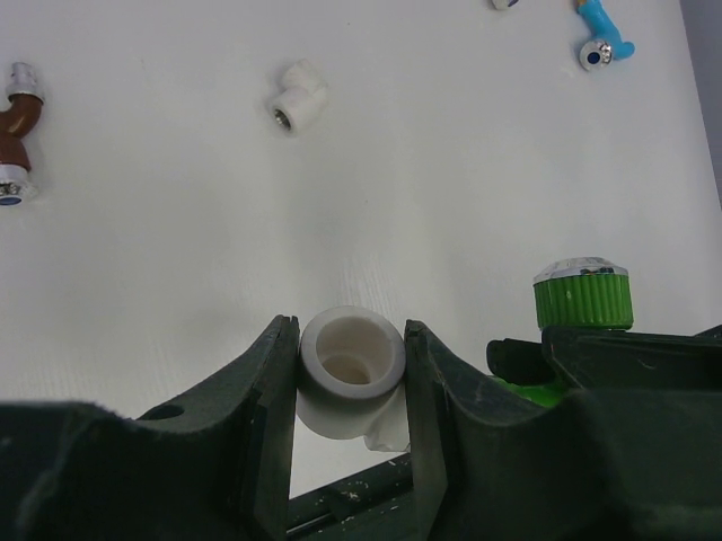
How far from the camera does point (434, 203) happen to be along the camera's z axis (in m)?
0.47

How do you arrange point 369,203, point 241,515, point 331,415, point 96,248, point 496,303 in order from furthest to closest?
point 496,303, point 369,203, point 96,248, point 331,415, point 241,515

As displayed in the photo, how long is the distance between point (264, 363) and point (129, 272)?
12.23 inches

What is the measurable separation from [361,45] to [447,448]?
463mm

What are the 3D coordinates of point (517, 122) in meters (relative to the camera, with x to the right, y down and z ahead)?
(0.183, -0.178, 0.521)

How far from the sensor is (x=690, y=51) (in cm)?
68.0

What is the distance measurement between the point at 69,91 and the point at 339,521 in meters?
0.44

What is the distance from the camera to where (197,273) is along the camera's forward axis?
14.97 inches

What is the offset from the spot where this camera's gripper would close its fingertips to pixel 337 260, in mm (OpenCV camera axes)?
(-20, -30, 278)

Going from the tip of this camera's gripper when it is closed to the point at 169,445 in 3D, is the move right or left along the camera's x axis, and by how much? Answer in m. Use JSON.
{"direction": "left", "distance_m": 0.016}

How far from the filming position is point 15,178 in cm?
31.1

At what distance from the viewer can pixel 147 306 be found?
36.4cm

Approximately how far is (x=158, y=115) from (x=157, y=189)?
0.212 ft

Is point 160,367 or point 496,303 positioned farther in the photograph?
point 496,303

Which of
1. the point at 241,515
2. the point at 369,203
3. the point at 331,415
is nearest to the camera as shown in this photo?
the point at 241,515

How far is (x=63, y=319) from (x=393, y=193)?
12.22 inches

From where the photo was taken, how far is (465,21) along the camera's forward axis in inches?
19.79

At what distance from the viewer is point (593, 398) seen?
1.39 inches

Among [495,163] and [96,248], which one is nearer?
[96,248]

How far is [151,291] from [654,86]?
27.47 inches

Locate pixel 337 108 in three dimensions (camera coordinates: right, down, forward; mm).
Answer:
(-24, -163, 438)

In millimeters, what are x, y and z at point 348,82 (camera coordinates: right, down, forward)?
(-14, -191, 444)

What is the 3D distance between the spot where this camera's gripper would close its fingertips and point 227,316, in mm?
264

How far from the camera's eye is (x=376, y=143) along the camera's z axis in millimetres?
451

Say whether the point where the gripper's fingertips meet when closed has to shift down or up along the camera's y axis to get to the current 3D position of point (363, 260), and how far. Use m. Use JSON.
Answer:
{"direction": "up", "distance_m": 0.030}

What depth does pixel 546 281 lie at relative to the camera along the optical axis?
0.18 m

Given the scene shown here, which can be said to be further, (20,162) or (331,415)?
(20,162)
